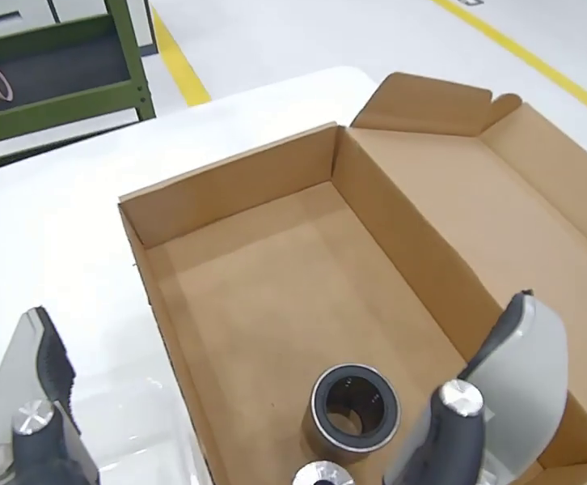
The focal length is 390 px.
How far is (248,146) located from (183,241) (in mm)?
143

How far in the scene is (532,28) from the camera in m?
1.740

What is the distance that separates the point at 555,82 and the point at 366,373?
171.5cm

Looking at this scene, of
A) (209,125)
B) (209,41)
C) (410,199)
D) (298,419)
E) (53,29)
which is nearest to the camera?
(298,419)

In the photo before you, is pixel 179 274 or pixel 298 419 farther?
pixel 179 274

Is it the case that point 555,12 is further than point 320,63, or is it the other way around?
point 555,12

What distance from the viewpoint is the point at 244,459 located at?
0.827ft

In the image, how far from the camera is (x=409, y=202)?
306 mm

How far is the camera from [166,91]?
148.3cm

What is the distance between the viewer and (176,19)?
6.011ft

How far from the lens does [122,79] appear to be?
0.832 metres

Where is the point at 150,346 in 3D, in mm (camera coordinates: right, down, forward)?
(-119, 85, 304)

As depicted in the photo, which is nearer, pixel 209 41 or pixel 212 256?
pixel 212 256

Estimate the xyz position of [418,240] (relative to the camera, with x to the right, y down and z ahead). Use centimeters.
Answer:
(9.6, -0.2, 30.9)

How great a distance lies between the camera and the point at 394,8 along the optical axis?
6.047ft

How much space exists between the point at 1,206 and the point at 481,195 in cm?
48.3

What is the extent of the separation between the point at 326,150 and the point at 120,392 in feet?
0.903

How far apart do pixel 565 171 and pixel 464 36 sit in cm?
157.1

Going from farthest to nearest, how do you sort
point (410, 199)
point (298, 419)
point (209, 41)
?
point (209, 41), point (410, 199), point (298, 419)

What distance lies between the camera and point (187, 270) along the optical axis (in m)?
0.342

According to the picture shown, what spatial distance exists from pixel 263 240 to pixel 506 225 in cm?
20.9

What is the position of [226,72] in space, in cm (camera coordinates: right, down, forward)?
(-27.0, -66.9, 155.5)

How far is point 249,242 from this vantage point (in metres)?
0.360
